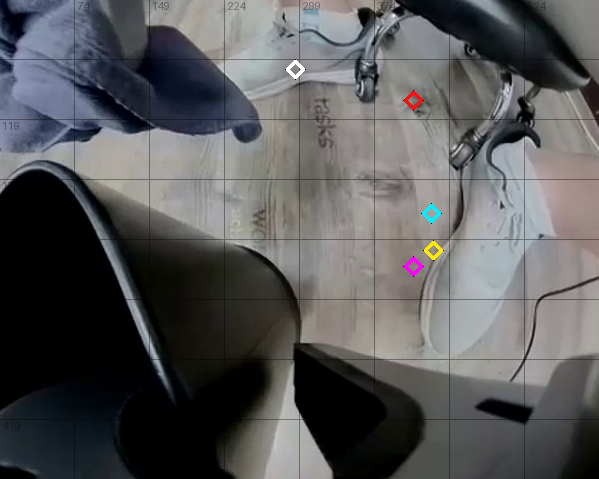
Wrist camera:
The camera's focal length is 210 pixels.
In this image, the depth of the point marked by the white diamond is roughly 30 cm.
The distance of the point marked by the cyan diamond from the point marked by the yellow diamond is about 5 cm.
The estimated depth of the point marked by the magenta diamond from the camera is 28 cm.
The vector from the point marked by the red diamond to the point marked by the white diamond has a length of 21 cm.
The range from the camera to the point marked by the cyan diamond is 29 cm.
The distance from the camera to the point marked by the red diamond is 33 cm.
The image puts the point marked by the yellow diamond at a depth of 28 cm.
